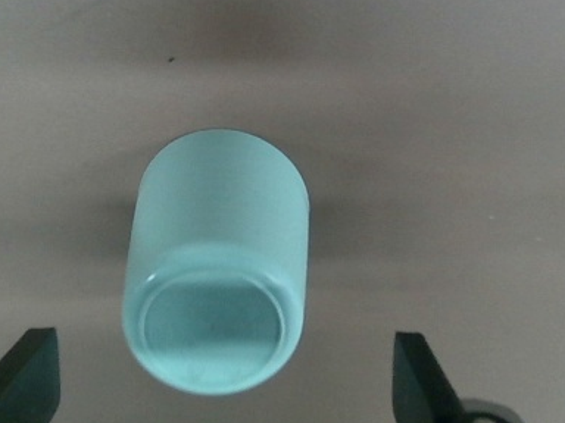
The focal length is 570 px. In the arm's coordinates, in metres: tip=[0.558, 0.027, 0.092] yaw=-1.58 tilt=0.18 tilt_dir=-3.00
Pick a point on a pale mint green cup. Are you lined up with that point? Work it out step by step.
Pale mint green cup: pixel (218, 246)
Where the gripper would land: (233, 324)
Offset right in the picture ≈ -0.004 m
Offset up in the picture ≈ 0.024 m
Picture right, in the arm's axes = (cos(yaw), sin(yaw)) = (cos(-1.58), sin(-1.58)) = (-0.009, -1.000)
Picture up, in the arm's axes = (-sin(yaw), cos(yaw)) = (1.000, -0.009)
Move = offset right × picture right + offset up × picture up = -0.004 × (-0.009, -1.000) + 0.024 × (1.000, -0.009) = (0.024, 0.004) m
Target = tip + move = (0.558, 0.027) + (0.024, 0.004) = (0.582, 0.031) m
Distance to move = √(0.024² + 0.004²) = 0.024 m
Lined up (within 0.02 m)? 0.024 ≥ 0.02, so no
